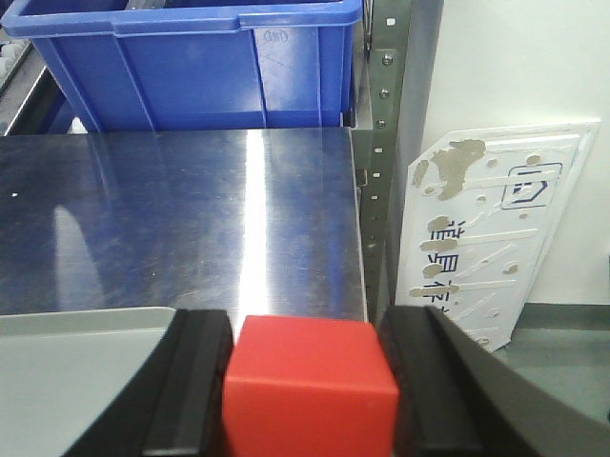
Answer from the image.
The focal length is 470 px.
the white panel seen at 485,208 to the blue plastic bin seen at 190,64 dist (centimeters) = 63.5
